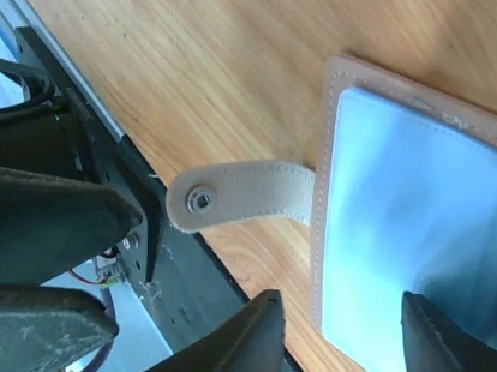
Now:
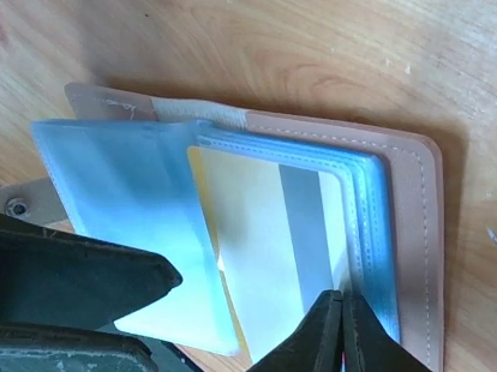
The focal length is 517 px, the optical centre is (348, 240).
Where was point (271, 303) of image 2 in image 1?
out of view
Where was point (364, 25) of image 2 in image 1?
out of view
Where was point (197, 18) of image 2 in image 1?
out of view
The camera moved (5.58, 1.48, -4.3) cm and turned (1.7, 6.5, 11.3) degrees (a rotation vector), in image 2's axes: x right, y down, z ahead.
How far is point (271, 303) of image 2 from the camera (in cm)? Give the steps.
In image 1: out of view, so can't triangulate
Depth ≈ 17.3 cm
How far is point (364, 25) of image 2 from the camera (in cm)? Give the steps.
In image 1: out of view, so can't triangulate
Depth ≈ 12.0 cm
